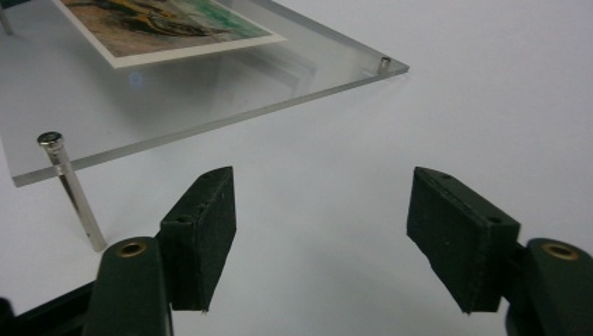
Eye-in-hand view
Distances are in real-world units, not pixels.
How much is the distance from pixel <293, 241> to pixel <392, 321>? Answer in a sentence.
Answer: The straight-line distance between pixel <293, 241> and pixel <392, 321> is 5.7 cm.
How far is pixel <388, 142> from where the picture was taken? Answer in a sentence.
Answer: By my estimate, pixel <388, 142> is 19.4 cm from the camera.
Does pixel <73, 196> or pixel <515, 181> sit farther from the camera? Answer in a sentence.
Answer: Between pixel <73, 196> and pixel <515, 181>, the object deeper in the scene is pixel <515, 181>.
